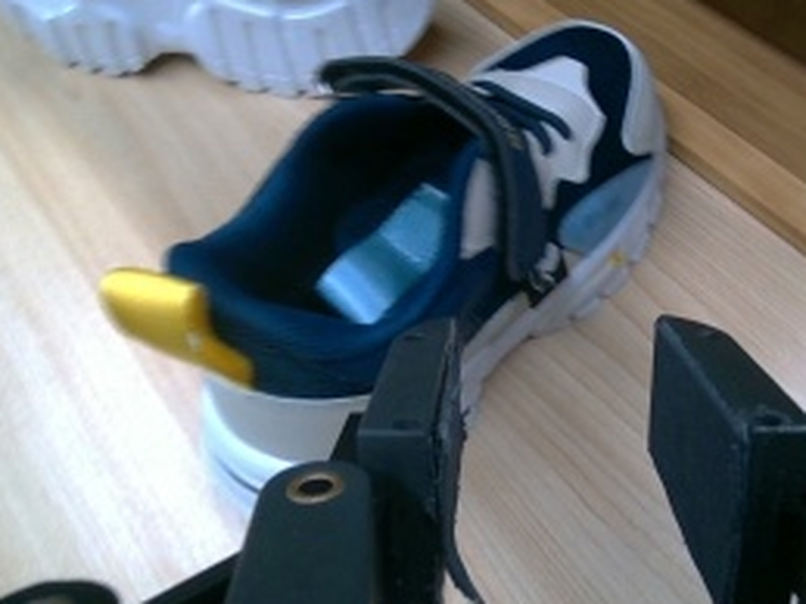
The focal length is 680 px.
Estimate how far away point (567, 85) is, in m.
0.245
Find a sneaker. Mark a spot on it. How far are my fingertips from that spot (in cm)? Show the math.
Where the fingertips would meet: at (556, 363), depth ≈ 11.2 cm
Sneaker: at (269, 10), depth ≈ 28.8 cm
Ahead = object depth - fingertip depth = 28.8 - 11.2 = 17.6 cm
Right of the fingertips ≈ -10.9 cm
Down from the fingertips ≈ -14.0 cm
Total distance = sqrt(ahead^2 + right^2 + down^2) = sqrt(17.6^2 + (-10.9)^2 + (-14.0)^2) = 25.0 cm
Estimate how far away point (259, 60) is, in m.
0.307
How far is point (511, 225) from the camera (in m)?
0.185
